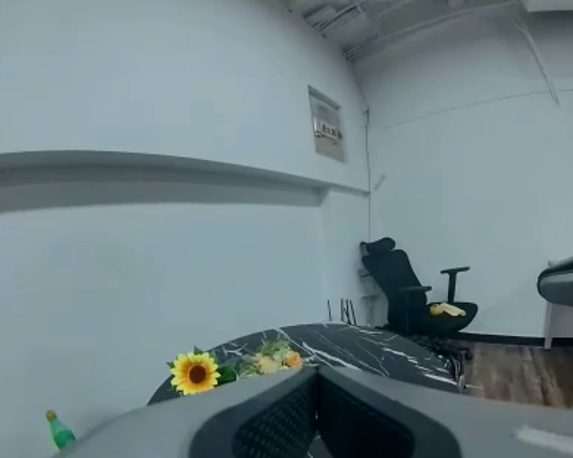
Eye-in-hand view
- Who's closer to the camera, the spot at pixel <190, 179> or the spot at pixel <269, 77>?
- the spot at pixel <190, 179>
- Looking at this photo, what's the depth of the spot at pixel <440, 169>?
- 1.64 metres
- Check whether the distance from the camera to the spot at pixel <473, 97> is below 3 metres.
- yes
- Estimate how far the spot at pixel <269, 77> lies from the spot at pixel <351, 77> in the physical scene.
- 1.34 metres
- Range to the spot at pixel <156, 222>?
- 0.89 metres
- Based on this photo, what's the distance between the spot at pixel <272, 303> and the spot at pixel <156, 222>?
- 0.76 metres
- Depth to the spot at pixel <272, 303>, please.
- 1.27 metres
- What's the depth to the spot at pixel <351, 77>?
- 2.09 metres
